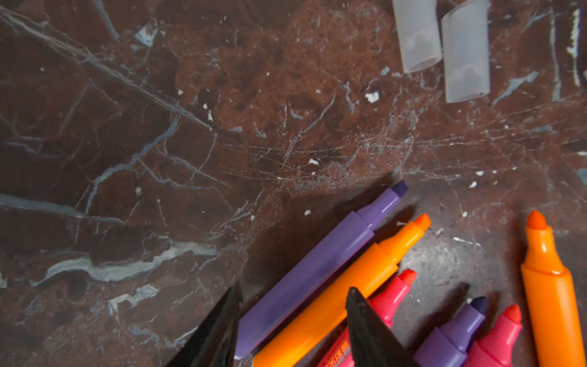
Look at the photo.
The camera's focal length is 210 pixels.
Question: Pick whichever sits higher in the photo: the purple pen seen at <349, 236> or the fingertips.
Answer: the purple pen seen at <349, 236>

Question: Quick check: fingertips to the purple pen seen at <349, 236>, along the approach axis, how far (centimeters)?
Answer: approximately 1.8 centimeters

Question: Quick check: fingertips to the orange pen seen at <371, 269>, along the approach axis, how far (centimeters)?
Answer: approximately 1.0 centimeters

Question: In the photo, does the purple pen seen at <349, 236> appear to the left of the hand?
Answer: no

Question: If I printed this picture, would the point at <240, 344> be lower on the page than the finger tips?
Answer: yes

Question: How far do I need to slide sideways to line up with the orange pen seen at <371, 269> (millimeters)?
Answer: right by 39 millimeters

